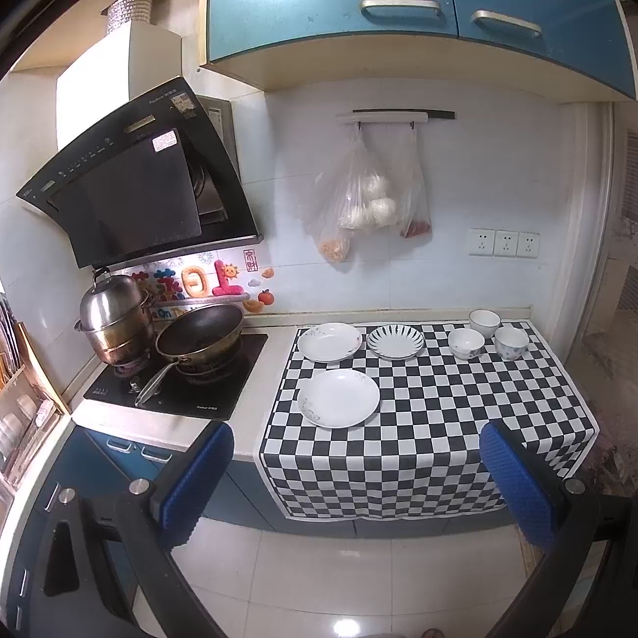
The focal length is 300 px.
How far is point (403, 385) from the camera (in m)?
0.886
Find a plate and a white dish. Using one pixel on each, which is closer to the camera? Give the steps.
Plate: at (340, 397), depth ≈ 85.5 cm
White dish: at (395, 342), depth ≈ 104.6 cm
Comparison: 85.5 < 104.6
Closer: plate
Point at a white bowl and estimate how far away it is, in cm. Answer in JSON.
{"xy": [465, 344], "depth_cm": 97.7}
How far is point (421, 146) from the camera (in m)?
0.800
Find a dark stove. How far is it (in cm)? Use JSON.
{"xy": [209, 399], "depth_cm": 85.3}
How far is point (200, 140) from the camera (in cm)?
58.8
